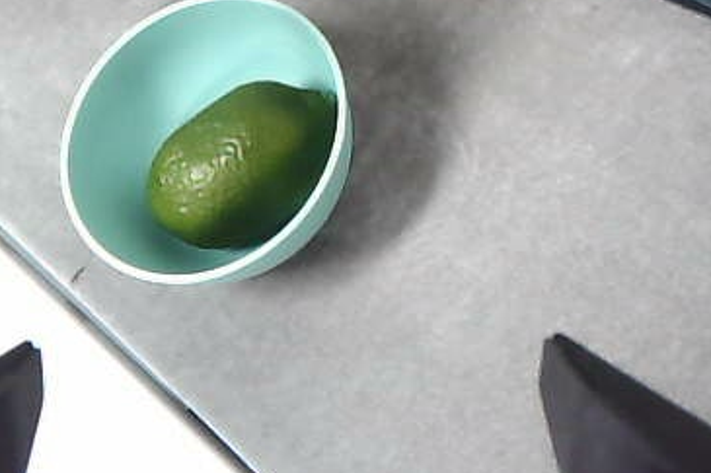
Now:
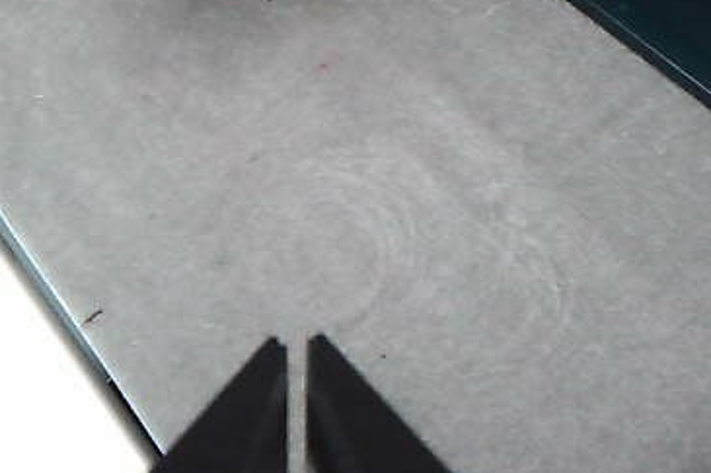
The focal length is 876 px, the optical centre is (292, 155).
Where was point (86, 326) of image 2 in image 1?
[73, 284]
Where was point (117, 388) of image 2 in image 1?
[108, 329]
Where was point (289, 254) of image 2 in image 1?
hidden
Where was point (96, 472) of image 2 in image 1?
[100, 401]
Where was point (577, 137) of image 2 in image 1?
[458, 16]
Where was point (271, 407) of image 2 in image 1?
on the gripper
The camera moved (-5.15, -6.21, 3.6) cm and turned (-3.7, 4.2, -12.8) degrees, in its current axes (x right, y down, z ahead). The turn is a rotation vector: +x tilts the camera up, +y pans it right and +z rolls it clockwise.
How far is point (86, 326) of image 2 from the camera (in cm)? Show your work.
In image 1: (73, 284)
Lens distortion: small
With the camera's turn undone = (73, 284) rotated by (3.7, -4.2, 12.8) degrees = (-12, 170)
Shift in y = 170 − 326 = -156 px
Pixels from centre = 170 − 155 = 15 px
Depth = (focal length × move down − pixels from centre × move ahead) / shift = (876 × (-6.21) − 15 × 3.6) / (-156) = (-5439.96 − 54) / (-156) = -5493.96 / (-156) = 35.2 cm
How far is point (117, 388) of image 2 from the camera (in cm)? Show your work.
In image 1: (108, 329)
Lens distortion: small
With the camera's turn undone = (108, 329) rotated by (3.7, -4.2, 12.8) degrees = (14, 222)
Shift in y = 222 − 388 = -166 px
Pixels from centre = 222 − 155 = 67 px
Depth = (focal length × move down − pixels from centre × move ahead) / shift = (876 × (-6.21) − 67 × 3.6) / (-166) = (-5439.96 − 241.2) / (-166) = -5681.16 / (-166) = 34.2 cm
